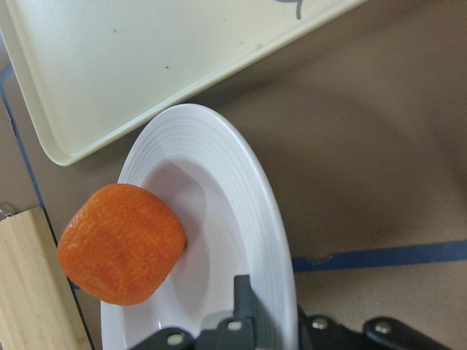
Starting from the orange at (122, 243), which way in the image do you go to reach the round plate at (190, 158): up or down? Up
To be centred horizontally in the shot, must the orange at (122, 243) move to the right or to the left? Right
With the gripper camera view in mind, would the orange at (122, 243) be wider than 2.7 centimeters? Yes
